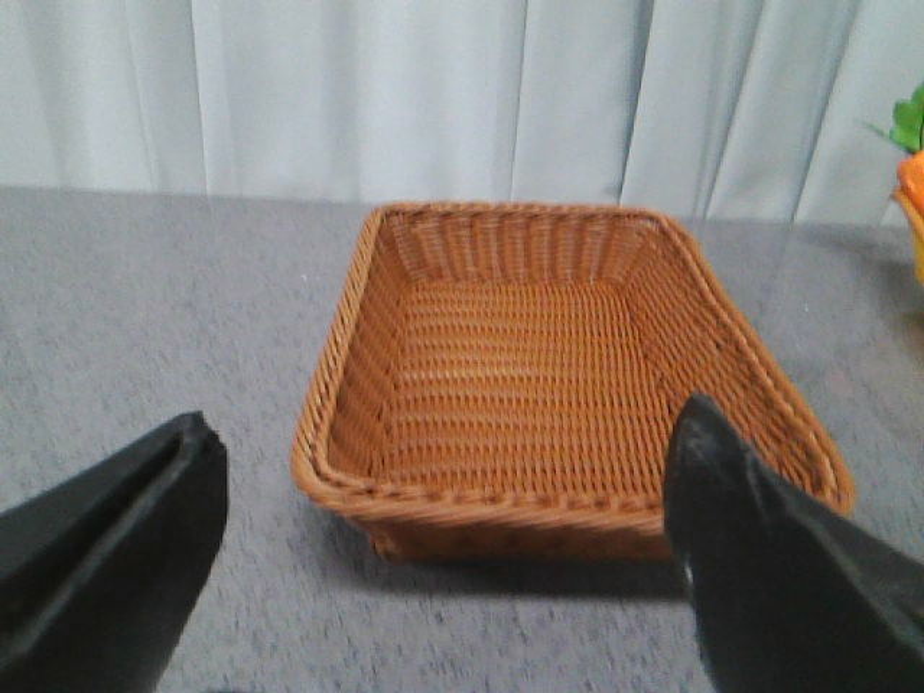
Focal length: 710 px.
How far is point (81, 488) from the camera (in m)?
0.076
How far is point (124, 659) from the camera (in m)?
0.078
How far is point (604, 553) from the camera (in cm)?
33.2
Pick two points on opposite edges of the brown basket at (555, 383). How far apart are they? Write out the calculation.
Real span ~ 24.4 cm
Edges: (312, 382), (790, 382)
Span in the image = 790 - 312 = 478 px
